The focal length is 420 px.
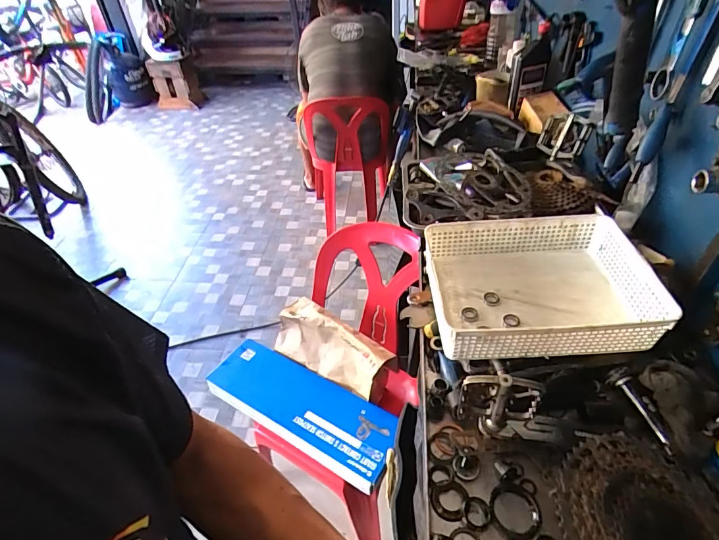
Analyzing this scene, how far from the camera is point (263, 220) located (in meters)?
2.428

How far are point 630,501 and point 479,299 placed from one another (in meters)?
0.336

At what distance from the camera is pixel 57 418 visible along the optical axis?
206 mm

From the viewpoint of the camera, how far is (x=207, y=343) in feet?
6.107

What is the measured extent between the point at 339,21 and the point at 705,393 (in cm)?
191.4

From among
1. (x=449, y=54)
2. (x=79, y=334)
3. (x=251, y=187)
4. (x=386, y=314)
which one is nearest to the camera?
(x=79, y=334)

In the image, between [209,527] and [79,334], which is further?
[209,527]

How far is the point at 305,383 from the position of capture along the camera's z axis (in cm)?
109.8

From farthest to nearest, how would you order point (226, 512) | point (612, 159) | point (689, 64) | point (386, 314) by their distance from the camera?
point (386, 314) → point (612, 159) → point (689, 64) → point (226, 512)

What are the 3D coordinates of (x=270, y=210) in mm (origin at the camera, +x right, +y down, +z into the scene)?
(-531, -357, 2523)

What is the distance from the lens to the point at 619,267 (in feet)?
2.350

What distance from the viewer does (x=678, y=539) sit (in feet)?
1.516

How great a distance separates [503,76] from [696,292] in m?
0.942

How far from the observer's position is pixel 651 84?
0.737 m

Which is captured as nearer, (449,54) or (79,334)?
(79,334)

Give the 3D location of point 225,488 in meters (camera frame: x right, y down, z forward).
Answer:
(-0.120, 0.196, 0.378)

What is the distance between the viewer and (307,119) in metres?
1.916

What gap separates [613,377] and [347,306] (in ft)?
4.569

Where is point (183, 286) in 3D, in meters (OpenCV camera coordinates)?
(-0.911, 0.083, 2.178)

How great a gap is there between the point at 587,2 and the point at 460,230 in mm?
758

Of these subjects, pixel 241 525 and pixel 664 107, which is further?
pixel 664 107

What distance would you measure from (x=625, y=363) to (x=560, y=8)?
3.579ft

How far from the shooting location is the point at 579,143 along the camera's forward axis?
892mm
